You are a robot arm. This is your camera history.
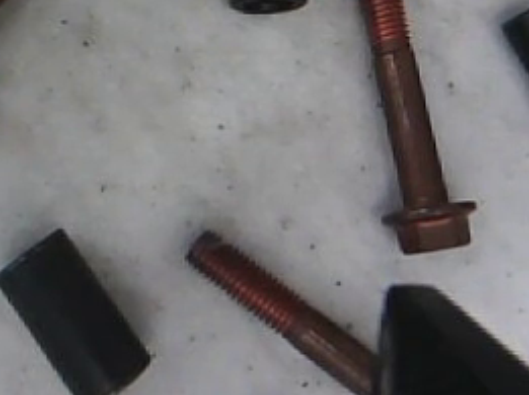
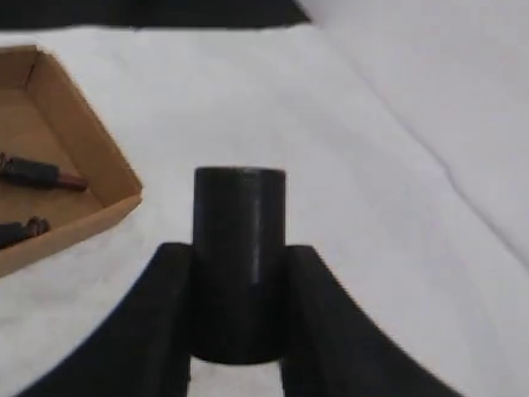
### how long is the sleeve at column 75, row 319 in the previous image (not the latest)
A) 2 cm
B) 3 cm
B

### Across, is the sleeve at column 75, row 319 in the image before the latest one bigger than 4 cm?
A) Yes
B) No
B

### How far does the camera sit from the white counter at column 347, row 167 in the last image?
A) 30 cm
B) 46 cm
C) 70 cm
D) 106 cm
C

